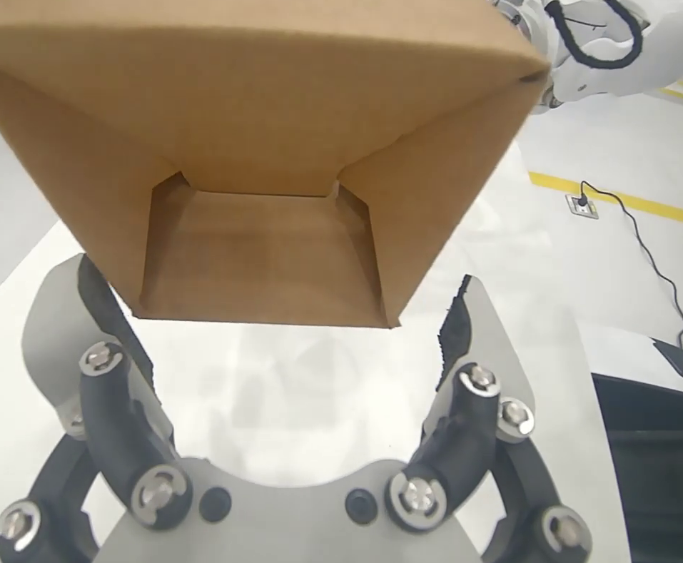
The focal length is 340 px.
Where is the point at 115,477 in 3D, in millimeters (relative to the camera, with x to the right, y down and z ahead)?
(-42, 37, 59)

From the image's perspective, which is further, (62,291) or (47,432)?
(47,432)

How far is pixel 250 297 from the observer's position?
0.10 m

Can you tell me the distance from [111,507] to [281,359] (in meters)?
0.16

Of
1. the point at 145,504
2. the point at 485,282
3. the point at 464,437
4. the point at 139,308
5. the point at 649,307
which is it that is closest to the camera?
the point at 145,504

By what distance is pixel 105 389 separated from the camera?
0.217 ft

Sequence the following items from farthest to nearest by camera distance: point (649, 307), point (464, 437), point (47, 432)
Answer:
point (649, 307) → point (47, 432) → point (464, 437)

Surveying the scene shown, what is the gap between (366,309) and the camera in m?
0.10

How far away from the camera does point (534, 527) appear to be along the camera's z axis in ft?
0.23

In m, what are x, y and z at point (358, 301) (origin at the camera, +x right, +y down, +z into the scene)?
(0.005, 0.006, 0.103)

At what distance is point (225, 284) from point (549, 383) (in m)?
0.37

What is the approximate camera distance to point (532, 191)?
21.52 inches

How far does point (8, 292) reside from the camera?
0.917 ft

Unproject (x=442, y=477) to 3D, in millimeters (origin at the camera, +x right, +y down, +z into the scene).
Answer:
(19, 37, 68)

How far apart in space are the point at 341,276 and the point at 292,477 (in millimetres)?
218

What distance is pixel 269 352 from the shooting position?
1.019 ft

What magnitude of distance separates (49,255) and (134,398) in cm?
35.9

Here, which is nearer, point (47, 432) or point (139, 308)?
point (139, 308)

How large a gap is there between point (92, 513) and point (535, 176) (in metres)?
1.90

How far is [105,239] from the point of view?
0.07m

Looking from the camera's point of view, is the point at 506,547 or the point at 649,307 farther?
the point at 649,307

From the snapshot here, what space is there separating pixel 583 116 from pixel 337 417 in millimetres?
2534

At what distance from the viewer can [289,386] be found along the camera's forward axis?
0.30 m
